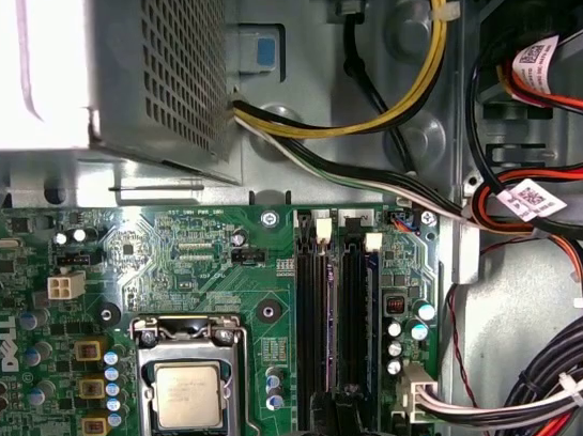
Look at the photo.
- Does the processor socket at (186, 392) fit in 7 cm of space side to side? Return a boolean.
- True
- The green board at (203, 271) and the processor socket at (186, 392): distance?
- 5.7 cm
